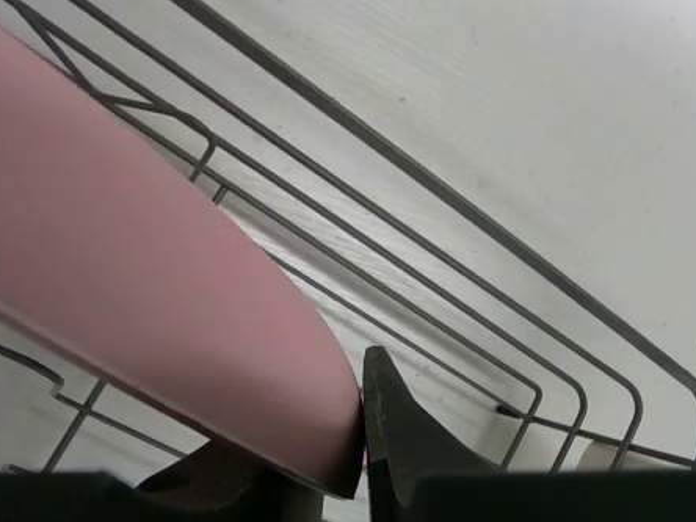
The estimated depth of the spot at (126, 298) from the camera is 6.6 cm.
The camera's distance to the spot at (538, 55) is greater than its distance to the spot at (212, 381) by 27.1 cm.
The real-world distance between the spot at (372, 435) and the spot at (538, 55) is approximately 30.7 cm.
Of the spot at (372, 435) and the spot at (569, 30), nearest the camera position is the spot at (372, 435).
